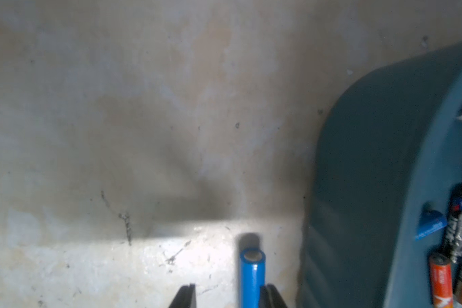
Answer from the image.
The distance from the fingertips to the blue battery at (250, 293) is 1.1 inches.
